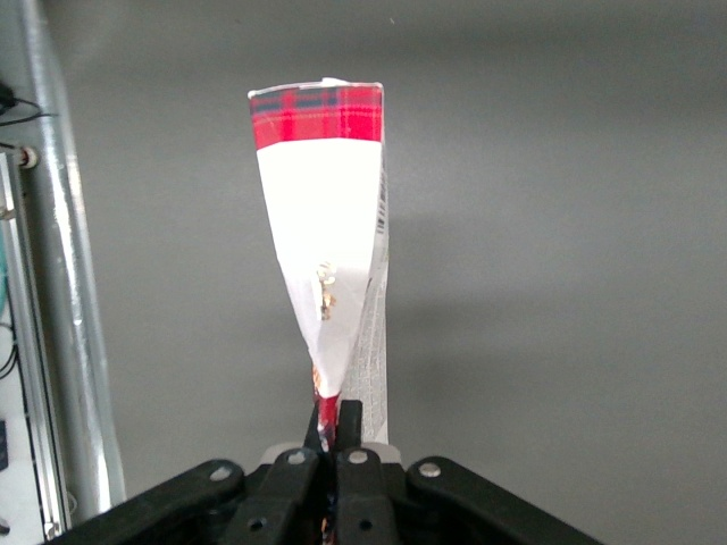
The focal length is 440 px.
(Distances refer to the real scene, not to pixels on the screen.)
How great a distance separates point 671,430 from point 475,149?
35.0 cm

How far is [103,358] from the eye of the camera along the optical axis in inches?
17.83

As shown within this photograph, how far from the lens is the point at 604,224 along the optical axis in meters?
0.427

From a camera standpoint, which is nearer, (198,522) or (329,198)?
(198,522)

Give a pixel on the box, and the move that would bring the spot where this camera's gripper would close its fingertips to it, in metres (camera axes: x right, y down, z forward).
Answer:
(324, 239), offset (0.000, -0.064, -0.038)

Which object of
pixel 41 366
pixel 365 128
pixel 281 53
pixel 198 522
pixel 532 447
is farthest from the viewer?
pixel 41 366

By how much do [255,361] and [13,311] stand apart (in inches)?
42.51

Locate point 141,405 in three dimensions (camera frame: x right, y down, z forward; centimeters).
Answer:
(-23.5, 13.3, 45.7)

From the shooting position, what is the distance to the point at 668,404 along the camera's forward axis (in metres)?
0.445

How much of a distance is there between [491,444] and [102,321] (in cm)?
41.9

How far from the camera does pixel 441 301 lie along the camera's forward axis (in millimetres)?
439

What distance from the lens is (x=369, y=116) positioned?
12.3 centimetres

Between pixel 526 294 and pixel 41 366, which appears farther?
pixel 41 366

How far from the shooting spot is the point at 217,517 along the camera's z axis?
104 millimetres

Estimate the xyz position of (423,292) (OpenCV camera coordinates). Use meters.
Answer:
(0.056, 0.014, 0.438)

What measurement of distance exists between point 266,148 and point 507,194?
346mm

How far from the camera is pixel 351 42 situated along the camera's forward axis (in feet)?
1.359

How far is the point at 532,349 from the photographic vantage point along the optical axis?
1.450 feet
